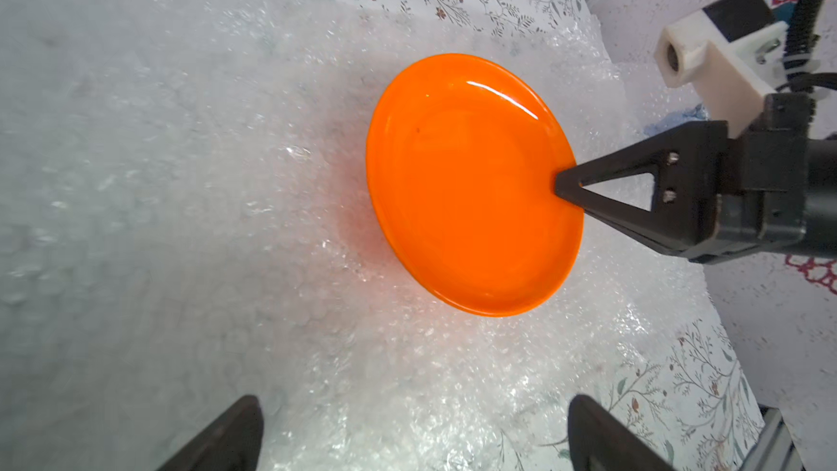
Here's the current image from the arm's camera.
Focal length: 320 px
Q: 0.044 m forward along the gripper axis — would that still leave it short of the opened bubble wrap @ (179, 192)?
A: yep
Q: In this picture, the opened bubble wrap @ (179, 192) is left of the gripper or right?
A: left
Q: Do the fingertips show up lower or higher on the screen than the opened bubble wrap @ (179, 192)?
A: lower
